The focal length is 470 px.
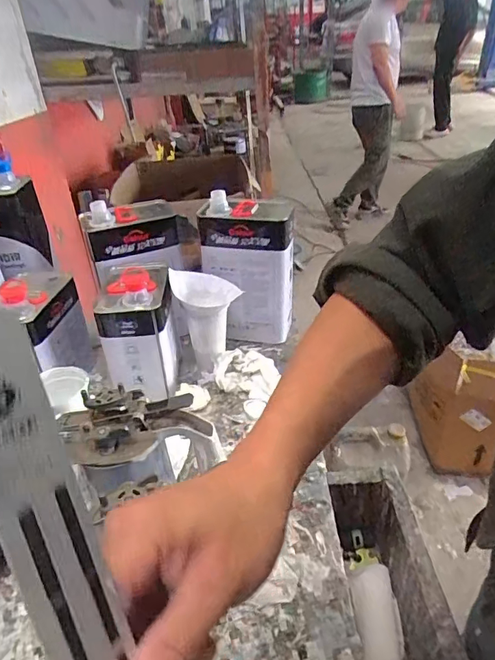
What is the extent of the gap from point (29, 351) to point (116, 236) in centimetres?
25.1

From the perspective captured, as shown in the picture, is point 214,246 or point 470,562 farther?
point 470,562

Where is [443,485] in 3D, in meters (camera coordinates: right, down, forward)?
(0.679, 0.539, 1.619)

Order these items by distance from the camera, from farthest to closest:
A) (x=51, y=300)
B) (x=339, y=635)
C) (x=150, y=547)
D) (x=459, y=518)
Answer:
(x=459, y=518) → (x=51, y=300) → (x=339, y=635) → (x=150, y=547)

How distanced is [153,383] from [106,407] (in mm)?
257

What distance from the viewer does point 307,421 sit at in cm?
27.5

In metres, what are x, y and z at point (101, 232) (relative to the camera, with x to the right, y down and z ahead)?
(-0.258, -0.171, 0.823)

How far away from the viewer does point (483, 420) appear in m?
1.523

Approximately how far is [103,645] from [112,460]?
1.205ft

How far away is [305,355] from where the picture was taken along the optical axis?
1.042 ft

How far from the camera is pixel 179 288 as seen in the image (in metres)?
0.838

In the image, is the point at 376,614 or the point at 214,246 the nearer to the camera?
the point at 376,614

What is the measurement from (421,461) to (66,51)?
5.467 feet

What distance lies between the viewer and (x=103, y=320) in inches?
28.00

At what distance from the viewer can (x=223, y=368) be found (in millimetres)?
809

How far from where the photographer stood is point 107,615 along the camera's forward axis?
0.584 feet

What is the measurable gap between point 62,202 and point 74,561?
1.199 meters

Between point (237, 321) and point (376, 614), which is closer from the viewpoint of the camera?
point (376, 614)

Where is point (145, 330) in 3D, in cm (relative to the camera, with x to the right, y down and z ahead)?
(-16.0, 0.1, 73.0)

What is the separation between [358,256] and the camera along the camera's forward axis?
14.21 inches

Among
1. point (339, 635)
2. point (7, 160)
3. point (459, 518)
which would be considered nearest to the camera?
point (339, 635)

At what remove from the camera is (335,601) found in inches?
20.34

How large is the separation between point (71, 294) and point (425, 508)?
1343 mm
